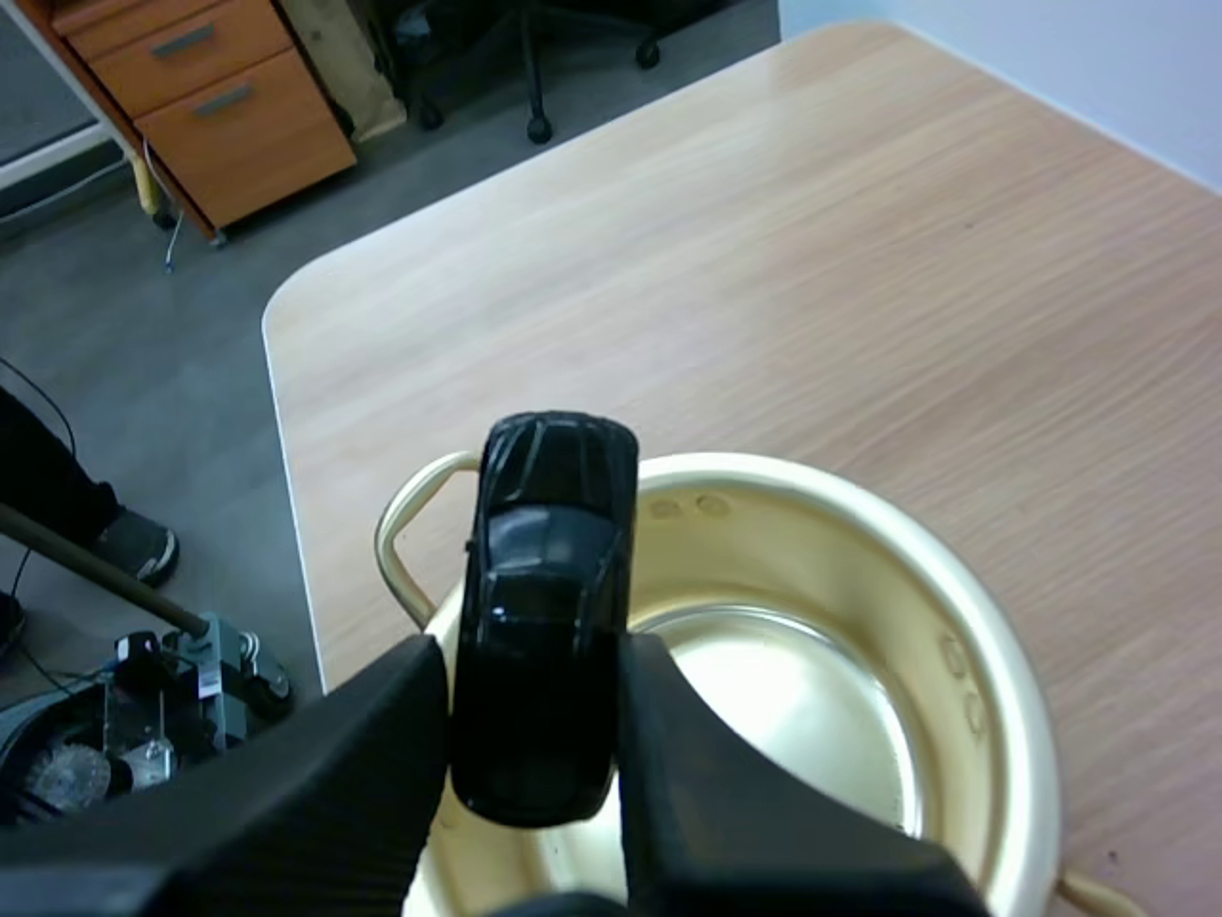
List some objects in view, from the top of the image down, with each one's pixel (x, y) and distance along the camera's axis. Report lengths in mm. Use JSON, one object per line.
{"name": "wooden drawer cabinet", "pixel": [222, 94], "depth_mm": 1451}
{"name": "gold metal pot", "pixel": [825, 625], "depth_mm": 244}

